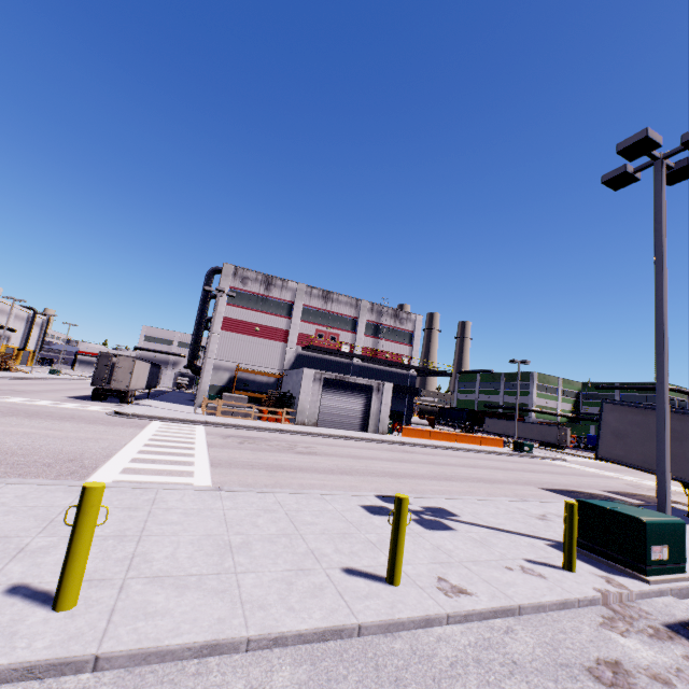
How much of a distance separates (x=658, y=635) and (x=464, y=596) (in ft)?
9.05

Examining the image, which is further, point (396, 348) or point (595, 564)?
point (396, 348)

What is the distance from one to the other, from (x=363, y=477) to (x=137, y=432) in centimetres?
1084

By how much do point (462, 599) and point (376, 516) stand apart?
3.24 m

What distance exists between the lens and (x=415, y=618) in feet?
13.8

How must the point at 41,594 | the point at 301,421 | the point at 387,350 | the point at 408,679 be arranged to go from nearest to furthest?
the point at 408,679 → the point at 41,594 → the point at 301,421 → the point at 387,350

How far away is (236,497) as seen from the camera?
773 cm

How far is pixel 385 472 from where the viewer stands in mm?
14961

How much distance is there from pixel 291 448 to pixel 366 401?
15373mm

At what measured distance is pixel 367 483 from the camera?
12.2 metres

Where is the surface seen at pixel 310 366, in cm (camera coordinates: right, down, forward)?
(-380, 247, 3859)

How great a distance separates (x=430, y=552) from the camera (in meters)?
6.20

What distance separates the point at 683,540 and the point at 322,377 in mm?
25339

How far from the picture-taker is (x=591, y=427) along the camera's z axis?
7044 cm

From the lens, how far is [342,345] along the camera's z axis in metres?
40.3

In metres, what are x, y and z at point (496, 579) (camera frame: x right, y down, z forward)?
(2.44, 3.76, 5.51)

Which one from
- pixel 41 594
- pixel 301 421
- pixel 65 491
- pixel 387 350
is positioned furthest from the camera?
pixel 387 350

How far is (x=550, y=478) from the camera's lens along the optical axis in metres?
20.4

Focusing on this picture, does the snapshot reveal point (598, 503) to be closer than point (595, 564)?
No

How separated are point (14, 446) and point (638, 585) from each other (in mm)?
15910

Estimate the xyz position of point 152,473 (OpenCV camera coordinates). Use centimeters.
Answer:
(-541, 362, 970)

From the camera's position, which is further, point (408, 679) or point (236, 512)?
point (236, 512)

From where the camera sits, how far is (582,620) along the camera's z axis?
16.2 feet
